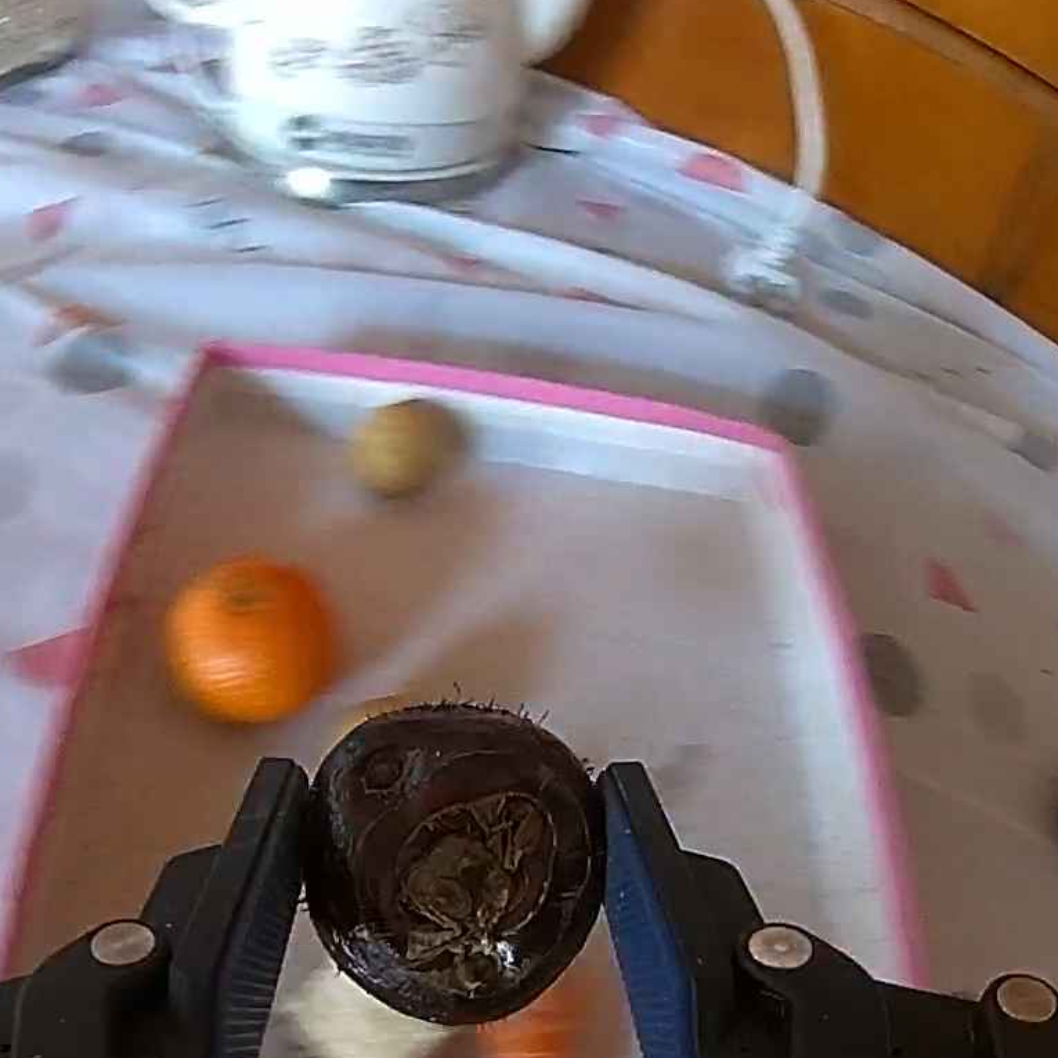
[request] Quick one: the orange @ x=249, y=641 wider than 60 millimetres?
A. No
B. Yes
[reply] A
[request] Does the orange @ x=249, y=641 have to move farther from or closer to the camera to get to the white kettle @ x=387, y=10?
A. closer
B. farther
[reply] B
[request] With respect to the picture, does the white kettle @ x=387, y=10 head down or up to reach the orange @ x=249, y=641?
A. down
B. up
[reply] A
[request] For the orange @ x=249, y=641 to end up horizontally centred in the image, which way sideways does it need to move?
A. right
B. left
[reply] A
